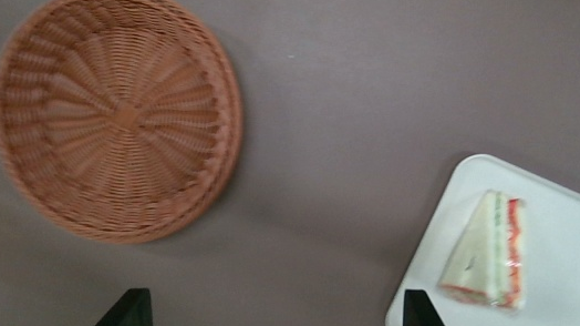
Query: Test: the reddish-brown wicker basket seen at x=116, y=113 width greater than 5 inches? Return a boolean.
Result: True
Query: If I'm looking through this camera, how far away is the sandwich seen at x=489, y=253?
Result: 18.8 inches
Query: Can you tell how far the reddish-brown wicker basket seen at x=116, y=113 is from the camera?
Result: 20.8 inches
